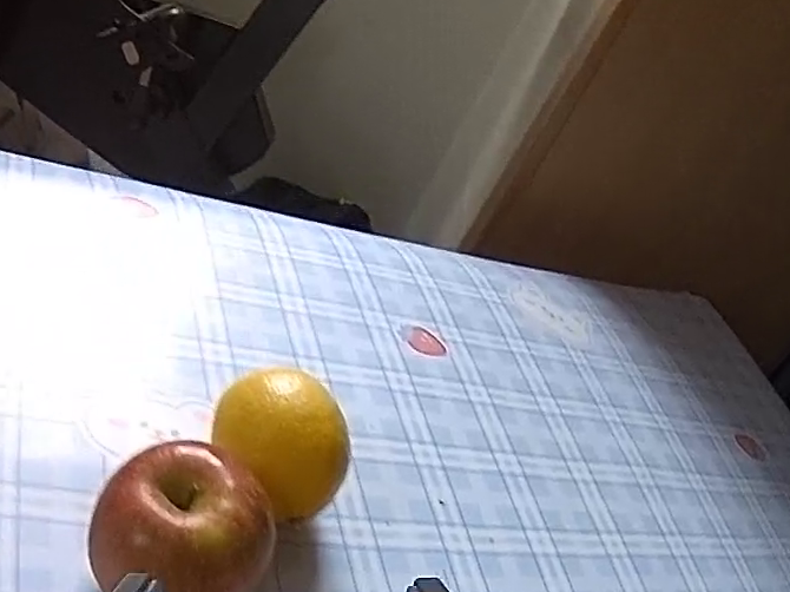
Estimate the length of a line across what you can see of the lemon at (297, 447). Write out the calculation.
Real size ~ 5.5 cm
Opposite edges: (238, 380), (335, 490)
Apparent size = sqrt((335 - 238)**2 + (490 - 380)**2) = 147 px
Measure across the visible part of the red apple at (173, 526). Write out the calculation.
Real size ~ 5.7 cm
Opposite edges: (101, 491), (264, 572)
Apparent size = sqrt((264 - 101)**2 + (572 - 491)**2) = 182 px
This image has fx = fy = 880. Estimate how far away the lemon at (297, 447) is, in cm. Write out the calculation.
Depth = focal length * real size / apparent size = 880 * 5.5 / 147 = 32.9 cm
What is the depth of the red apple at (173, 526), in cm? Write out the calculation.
Depth = focal length * real size / apparent size = 880 * 5.7 / 182 = 27.6 cm
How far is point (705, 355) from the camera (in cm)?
61.8
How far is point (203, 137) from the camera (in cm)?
103.8
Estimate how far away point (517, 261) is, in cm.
72.1
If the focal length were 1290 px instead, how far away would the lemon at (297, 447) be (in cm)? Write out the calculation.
Depth = focal length * real size / apparent size = 1290 * 5.5 / 147 = 48.3 cm
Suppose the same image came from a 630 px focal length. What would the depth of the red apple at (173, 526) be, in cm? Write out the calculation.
Depth = focal length * real size / apparent size = 630 * 5.7 / 182 = 19.7 cm
